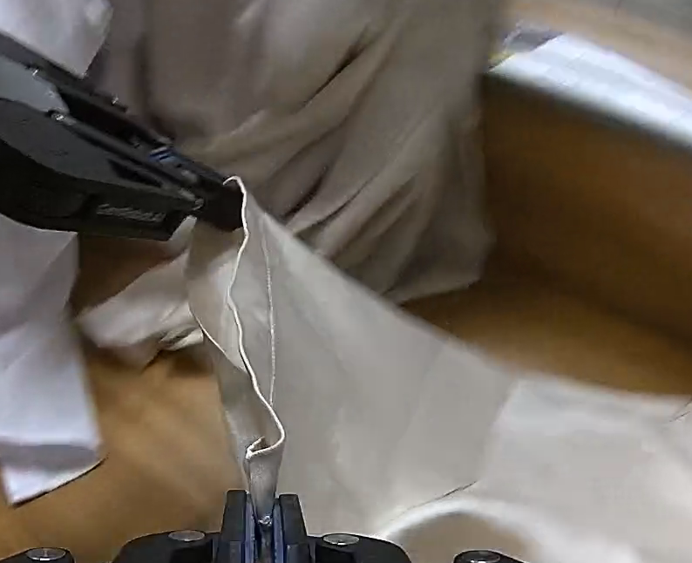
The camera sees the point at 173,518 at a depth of 13.7 inches.
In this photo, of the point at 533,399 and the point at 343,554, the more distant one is the point at 533,399.
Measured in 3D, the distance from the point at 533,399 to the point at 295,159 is 8.4 inches.
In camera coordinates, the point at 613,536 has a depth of 12.3 inches.
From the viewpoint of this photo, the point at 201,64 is 15.5 inches away.
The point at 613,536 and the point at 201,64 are 14.8 inches apart.
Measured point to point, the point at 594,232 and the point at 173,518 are 13.2 inches apart.
